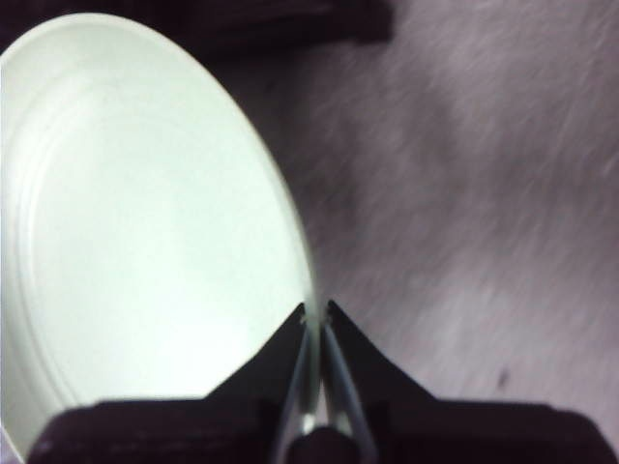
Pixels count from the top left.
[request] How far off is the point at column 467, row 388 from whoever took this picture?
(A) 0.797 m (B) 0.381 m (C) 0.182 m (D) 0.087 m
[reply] (C) 0.182 m
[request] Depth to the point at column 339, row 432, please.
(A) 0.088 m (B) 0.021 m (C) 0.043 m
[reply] (A) 0.088 m
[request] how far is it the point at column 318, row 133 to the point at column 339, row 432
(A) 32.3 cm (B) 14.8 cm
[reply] (B) 14.8 cm
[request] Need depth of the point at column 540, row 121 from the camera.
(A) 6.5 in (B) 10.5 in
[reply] (A) 6.5 in
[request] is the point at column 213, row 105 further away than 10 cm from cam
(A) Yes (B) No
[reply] (A) Yes
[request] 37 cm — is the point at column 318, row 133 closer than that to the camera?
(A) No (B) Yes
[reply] (B) Yes
